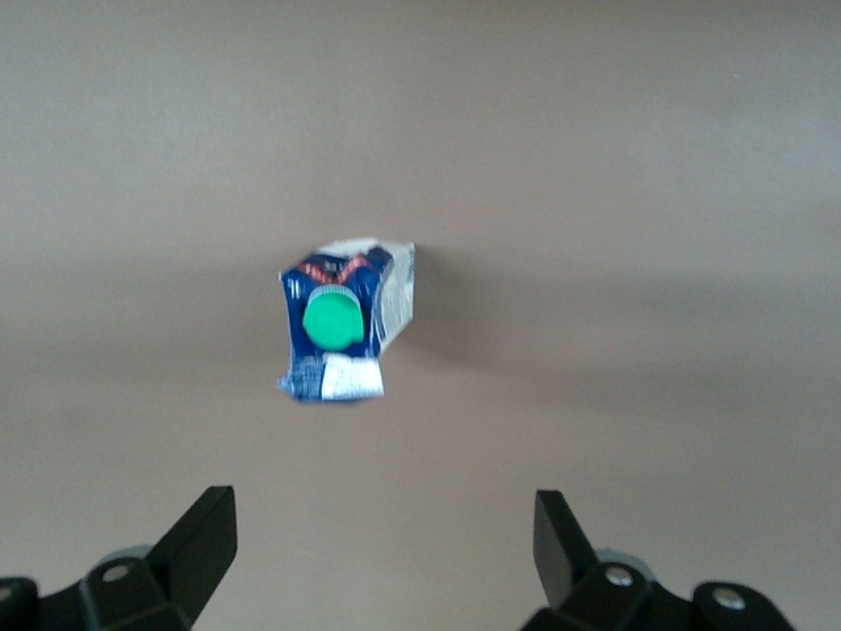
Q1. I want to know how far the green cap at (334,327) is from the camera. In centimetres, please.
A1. approximately 28 centimetres

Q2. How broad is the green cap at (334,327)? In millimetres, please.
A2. approximately 32 millimetres

